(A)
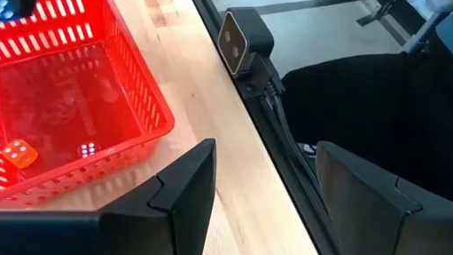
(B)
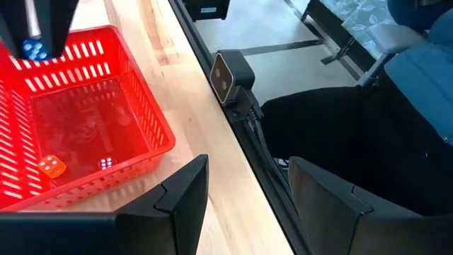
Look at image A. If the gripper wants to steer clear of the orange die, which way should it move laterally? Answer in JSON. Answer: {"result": "right"}
